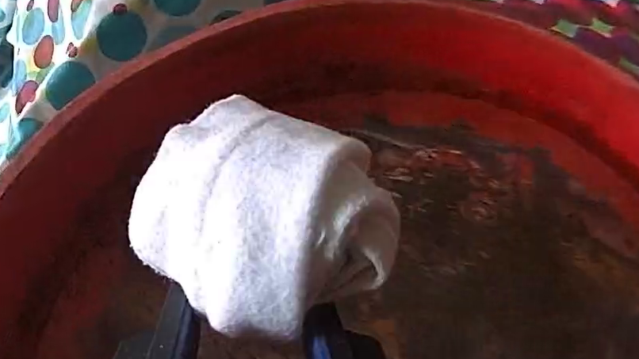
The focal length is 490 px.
For the worn red basin near (583, 261) to get to the white cloth near (262, 211), it must be dragged across the image to the left.
toward the worn red basin near (583, 261), the camera-relative depth direction for the white cloth near (262, 211): farther
